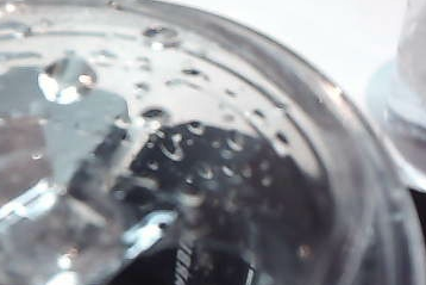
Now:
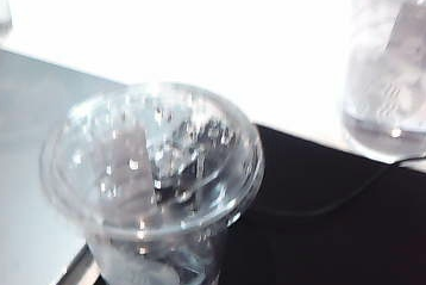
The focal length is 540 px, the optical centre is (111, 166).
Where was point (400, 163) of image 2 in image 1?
out of view
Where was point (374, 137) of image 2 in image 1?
out of view
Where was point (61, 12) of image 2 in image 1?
out of view
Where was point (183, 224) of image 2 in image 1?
out of view
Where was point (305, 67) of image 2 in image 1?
[313, 49]
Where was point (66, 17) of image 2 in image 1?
out of view
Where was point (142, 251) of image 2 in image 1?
out of view
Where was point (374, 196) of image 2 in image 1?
out of view
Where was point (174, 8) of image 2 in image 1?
out of view
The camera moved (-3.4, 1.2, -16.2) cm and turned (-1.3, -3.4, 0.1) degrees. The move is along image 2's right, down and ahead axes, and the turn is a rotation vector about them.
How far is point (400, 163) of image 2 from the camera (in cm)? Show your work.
Match in image 1: out of view, so can't triangulate
Depth by eye ≈ 34.4 cm
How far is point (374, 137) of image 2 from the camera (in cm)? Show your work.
Match in image 1: out of view, so can't triangulate
Depth by eye ≈ 34.8 cm
